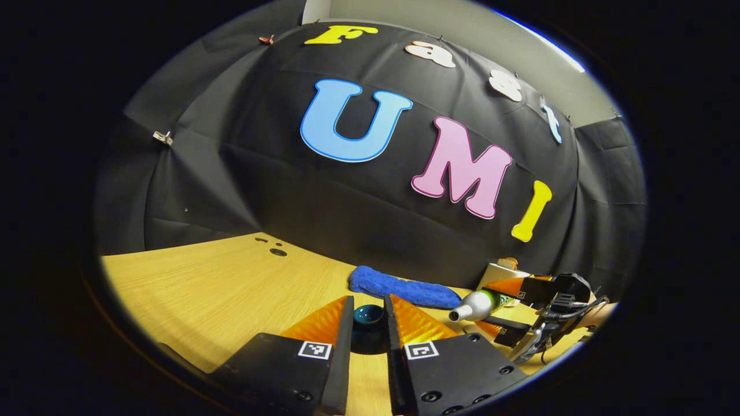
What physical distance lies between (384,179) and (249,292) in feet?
1.697

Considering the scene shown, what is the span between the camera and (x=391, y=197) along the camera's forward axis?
0.609 meters

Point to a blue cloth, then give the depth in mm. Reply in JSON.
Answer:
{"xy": [402, 286], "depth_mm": 494}

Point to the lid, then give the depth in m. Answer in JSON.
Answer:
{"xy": [369, 314], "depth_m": 0.114}

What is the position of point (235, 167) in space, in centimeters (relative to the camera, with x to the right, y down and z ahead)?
(-52.1, -19.4, 54.4)

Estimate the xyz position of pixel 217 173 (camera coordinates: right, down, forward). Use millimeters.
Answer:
(-602, -170, 516)

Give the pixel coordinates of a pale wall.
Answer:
(462, 34)

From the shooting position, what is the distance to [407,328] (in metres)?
0.083

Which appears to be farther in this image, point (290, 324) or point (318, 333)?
point (290, 324)

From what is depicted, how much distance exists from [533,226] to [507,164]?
0.367 metres

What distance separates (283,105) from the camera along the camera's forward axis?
1.704ft

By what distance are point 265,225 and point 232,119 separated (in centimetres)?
52.4

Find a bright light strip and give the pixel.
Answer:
(549,46)

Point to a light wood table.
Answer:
(202, 282)

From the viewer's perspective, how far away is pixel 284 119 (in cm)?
53.4

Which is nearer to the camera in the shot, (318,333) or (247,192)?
(318,333)

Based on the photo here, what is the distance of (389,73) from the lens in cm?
55.7

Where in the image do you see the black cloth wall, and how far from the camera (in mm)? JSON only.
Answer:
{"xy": [230, 173], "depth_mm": 545}

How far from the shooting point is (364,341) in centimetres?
9.2

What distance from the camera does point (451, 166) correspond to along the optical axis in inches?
23.73

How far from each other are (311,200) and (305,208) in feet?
0.131

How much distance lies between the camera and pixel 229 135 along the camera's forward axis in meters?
0.512

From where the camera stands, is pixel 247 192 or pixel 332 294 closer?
pixel 332 294
